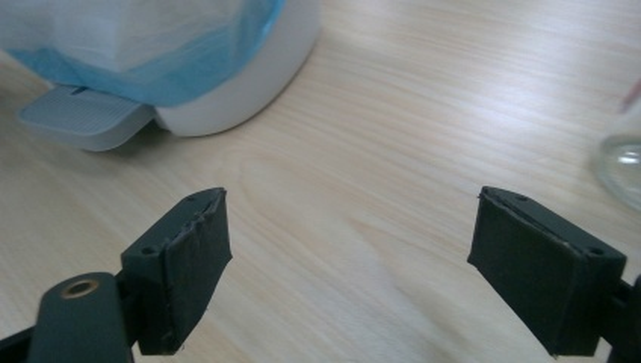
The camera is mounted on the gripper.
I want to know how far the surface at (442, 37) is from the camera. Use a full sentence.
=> The range from the camera to the surface at (442, 37) is 246 millimeters.
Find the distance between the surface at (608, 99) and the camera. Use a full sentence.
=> The surface at (608, 99) lies at roughly 191 millimeters from the camera.
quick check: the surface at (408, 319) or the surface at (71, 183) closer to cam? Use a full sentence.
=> Of the surface at (408, 319) and the surface at (71, 183), nearest the camera position is the surface at (408, 319).
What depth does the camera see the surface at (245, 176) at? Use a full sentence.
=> Seen from the camera, the surface at (245, 176) lies at a depth of 176 millimeters.
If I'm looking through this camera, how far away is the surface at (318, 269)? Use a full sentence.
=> Looking through the camera, the surface at (318, 269) is about 140 millimeters away.
